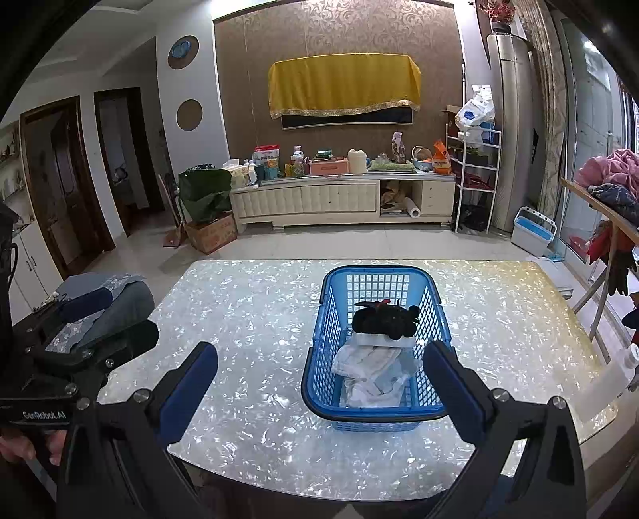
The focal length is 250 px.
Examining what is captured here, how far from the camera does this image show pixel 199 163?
193.2 cm

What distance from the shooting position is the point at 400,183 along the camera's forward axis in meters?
1.820

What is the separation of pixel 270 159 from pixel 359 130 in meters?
0.722

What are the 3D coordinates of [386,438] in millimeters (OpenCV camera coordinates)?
(95, 242, 285)

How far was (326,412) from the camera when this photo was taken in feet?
0.705

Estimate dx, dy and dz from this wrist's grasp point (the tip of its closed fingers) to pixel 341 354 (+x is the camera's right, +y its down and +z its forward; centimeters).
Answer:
(3.1, 8.9, 22.8)

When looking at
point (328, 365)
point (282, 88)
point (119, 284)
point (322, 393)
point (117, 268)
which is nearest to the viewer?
point (322, 393)

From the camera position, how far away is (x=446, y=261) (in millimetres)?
628

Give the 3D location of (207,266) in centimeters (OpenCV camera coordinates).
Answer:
(-36.3, -1.5, 72.7)

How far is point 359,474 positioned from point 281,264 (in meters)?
0.562

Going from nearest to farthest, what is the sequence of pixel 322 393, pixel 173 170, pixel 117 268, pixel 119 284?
pixel 322 393 → pixel 119 284 → pixel 117 268 → pixel 173 170

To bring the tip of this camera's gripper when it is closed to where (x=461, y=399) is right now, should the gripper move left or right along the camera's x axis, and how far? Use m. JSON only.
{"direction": "right", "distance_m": 0.050}

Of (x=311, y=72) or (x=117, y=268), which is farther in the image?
(x=117, y=268)

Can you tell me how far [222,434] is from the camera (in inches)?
11.98

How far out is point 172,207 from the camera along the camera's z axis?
6.214ft

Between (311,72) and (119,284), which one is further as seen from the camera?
(311,72)

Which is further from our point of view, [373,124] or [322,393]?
[373,124]

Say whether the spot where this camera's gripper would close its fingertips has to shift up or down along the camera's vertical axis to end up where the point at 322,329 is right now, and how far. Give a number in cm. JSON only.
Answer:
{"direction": "down", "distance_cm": 4.2}

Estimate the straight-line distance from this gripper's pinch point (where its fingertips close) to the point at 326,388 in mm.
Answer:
215

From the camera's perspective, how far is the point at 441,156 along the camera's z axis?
1.431 metres

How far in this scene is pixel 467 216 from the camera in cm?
163.6

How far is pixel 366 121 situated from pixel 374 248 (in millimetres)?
989

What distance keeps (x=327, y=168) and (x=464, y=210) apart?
109.9cm

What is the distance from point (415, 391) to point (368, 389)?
0.289 feet

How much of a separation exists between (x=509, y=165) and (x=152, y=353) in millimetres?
2198

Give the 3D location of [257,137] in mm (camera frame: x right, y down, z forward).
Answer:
(-529, -1123, 1790)

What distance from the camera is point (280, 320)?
0.514 meters
